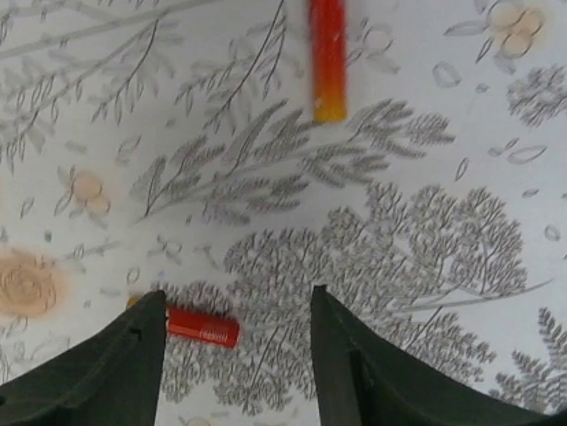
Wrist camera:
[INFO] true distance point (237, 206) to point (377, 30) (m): 0.071
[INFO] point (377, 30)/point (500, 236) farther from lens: point (500, 236)
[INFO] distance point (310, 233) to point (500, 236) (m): 0.066
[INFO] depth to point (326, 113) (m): 0.166
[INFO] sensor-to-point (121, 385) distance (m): 0.092
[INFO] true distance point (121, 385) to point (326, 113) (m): 0.104
